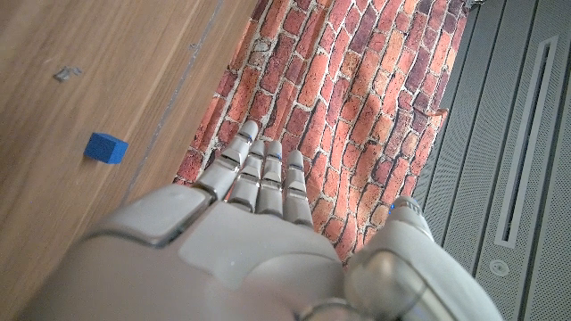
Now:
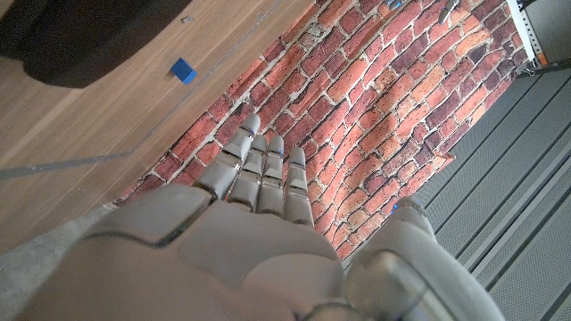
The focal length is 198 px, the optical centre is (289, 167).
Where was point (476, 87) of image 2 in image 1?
[438, 35]
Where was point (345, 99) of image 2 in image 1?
[319, 100]
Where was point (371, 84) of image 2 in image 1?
[338, 74]
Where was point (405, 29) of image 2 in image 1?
[350, 9]
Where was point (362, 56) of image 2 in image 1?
[319, 51]
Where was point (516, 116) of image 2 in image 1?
[476, 50]
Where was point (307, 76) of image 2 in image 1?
[271, 93]
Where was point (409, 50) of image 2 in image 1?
[361, 27]
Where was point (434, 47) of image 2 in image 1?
[383, 15]
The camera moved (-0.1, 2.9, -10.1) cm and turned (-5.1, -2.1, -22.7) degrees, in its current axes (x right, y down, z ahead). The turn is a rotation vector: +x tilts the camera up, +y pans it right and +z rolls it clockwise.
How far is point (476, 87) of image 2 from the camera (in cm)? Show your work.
Same point in image 1: (438, 35)
Lens distortion: small, but non-square pixels can throw off triangulation
Depth by eye: about 89.1 cm
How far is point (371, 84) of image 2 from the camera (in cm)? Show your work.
Same point in image 1: (338, 74)
Lens distortion: small, but non-square pixels can throw off triangulation
Depth by eye: about 82.9 cm
